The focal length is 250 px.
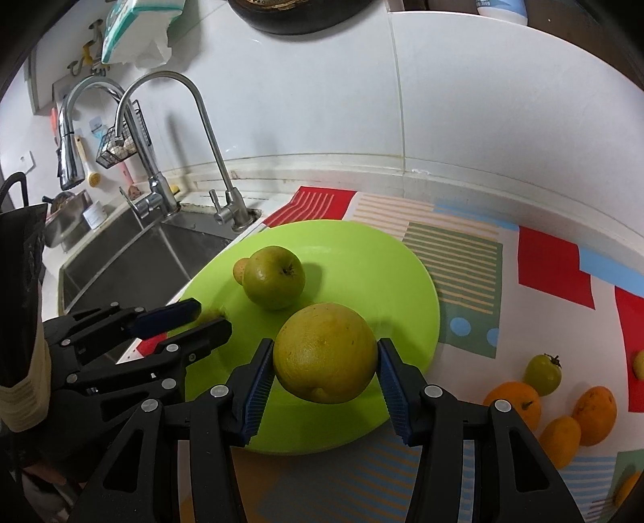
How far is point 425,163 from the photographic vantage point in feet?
0.85

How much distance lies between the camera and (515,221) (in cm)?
22.0

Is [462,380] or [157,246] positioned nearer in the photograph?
[462,380]

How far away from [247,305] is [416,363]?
0.15m

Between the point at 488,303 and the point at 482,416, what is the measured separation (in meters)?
0.14

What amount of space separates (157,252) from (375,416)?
45.3 cm

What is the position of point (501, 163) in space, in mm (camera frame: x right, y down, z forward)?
(197, -127, 205)

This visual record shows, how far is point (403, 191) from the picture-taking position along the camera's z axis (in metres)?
0.28

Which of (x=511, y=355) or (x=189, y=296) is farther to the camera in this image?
(x=189, y=296)

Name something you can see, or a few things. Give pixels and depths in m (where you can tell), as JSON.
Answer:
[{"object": "small green fruit", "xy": [543, 374]}, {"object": "large yellow citrus", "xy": [325, 358], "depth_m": 0.093}, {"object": "apple", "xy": [273, 277], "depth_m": 0.176}, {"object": "mat", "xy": [543, 265]}]

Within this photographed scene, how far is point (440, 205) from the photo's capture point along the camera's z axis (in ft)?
0.86

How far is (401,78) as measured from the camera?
0.646 ft

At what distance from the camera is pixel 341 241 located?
24.0cm

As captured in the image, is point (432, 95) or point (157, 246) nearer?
point (432, 95)

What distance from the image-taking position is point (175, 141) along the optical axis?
0.46 metres

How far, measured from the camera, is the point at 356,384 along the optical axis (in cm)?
9.5

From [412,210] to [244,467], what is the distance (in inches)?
11.60

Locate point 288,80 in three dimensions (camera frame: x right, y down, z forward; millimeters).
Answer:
(-50, -266, 255)
